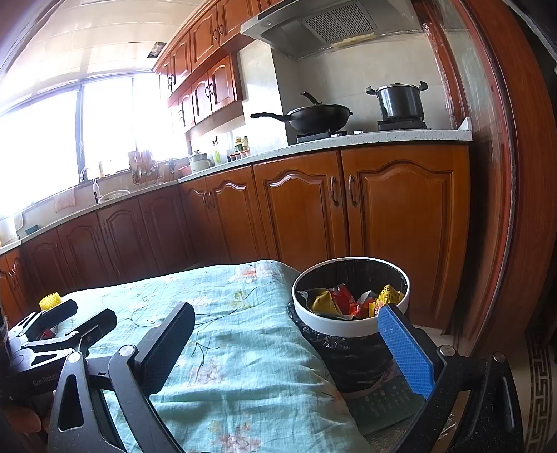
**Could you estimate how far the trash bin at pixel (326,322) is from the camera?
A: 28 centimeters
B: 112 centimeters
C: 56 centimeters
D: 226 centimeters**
A

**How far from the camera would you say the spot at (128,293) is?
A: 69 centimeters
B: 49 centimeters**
B

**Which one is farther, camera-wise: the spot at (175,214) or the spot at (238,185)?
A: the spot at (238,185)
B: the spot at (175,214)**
B

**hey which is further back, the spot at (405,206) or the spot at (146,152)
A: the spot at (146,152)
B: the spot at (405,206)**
A

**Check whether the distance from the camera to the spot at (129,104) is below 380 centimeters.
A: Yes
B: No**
A

